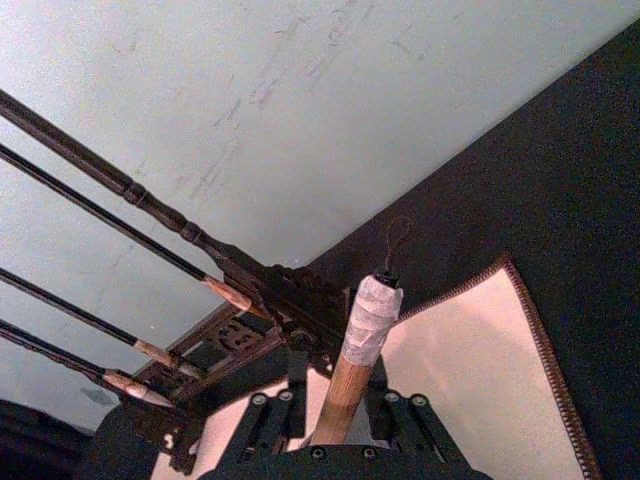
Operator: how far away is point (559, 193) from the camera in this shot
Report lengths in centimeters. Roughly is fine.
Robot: 25 centimeters.
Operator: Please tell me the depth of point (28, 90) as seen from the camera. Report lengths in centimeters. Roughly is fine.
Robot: 37 centimeters.
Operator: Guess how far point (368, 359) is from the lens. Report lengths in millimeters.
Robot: 134 millimeters.
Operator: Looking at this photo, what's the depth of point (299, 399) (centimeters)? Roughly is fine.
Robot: 14 centimeters.
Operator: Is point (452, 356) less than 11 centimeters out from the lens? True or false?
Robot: False.
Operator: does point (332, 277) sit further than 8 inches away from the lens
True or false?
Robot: True.
